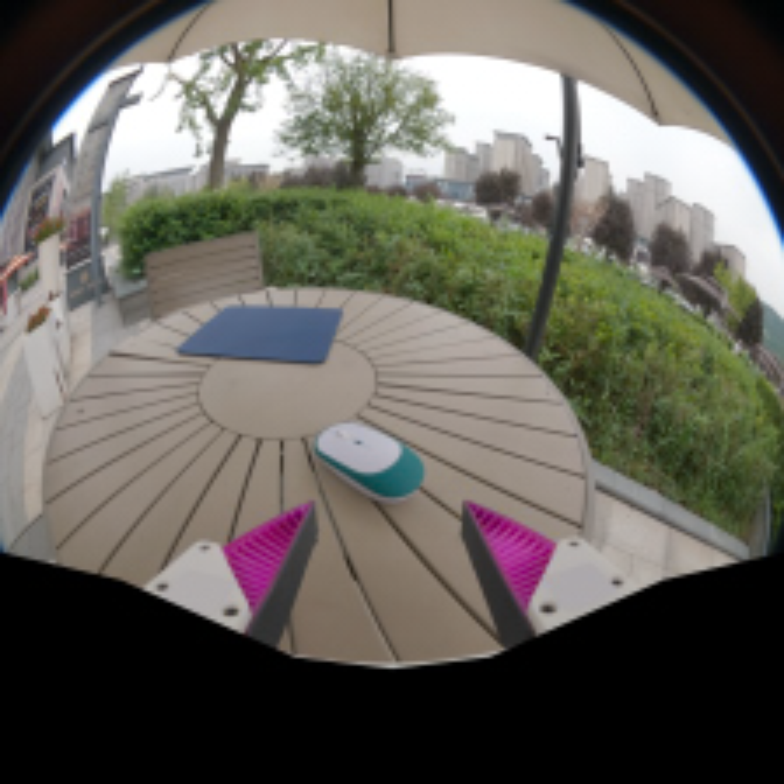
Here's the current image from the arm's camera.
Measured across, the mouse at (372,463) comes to 5.1 cm.
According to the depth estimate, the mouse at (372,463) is 24.1 cm from the camera.
